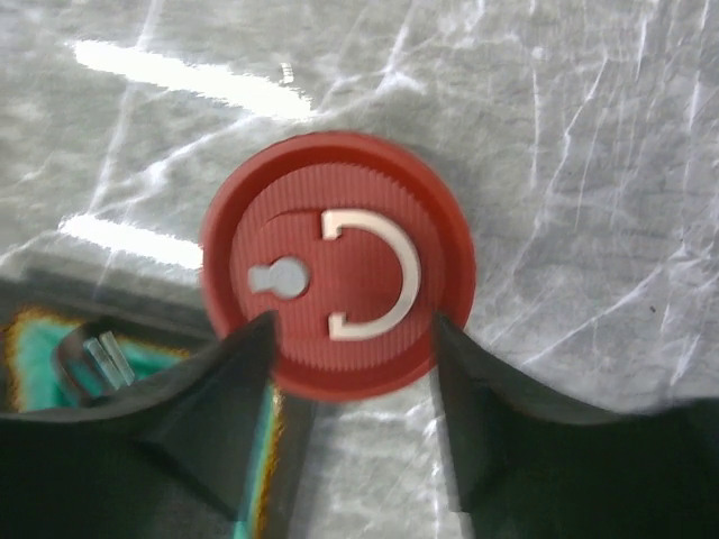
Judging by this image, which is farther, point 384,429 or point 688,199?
point 384,429

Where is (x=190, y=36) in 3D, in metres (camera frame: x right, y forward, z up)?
(-0.089, 0.220, 0.116)

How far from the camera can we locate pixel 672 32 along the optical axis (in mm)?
200

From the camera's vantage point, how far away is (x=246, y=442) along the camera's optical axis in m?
0.113

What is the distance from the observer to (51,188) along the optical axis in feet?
0.818

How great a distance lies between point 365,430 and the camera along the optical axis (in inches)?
10.84

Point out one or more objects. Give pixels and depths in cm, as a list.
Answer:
- red lid [338,191]: 17.5 cm

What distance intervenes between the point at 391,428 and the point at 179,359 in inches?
5.24

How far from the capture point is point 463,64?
21.2 centimetres

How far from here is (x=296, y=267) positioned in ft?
0.595

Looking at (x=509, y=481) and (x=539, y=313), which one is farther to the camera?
(x=539, y=313)

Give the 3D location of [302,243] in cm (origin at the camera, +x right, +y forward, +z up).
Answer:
(-2.6, 17.9, 1.0)

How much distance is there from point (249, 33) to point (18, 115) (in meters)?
0.139

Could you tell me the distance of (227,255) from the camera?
189mm

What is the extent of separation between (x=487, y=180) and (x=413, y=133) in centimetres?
4.4

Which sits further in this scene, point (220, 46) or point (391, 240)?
point (220, 46)

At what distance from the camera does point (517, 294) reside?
242 mm

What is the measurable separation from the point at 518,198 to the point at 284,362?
0.142m
